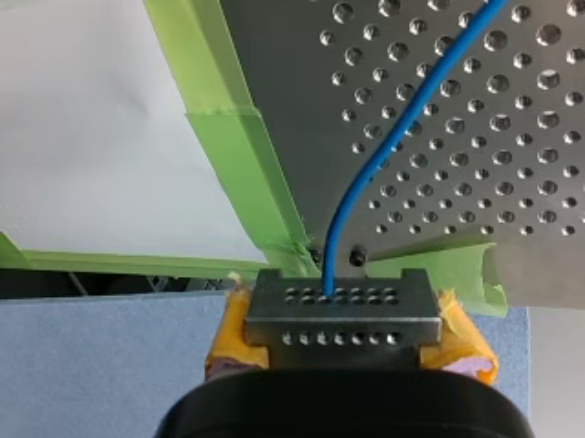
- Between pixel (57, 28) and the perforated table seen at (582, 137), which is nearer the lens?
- the perforated table seen at (582, 137)
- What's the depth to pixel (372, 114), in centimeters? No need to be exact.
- 27 centimeters
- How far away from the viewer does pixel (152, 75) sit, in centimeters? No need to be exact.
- 30 centimeters
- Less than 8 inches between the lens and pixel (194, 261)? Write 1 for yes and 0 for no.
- 0
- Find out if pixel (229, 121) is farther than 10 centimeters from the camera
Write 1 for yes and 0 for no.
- 1
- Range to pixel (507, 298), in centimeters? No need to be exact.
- 34 centimeters
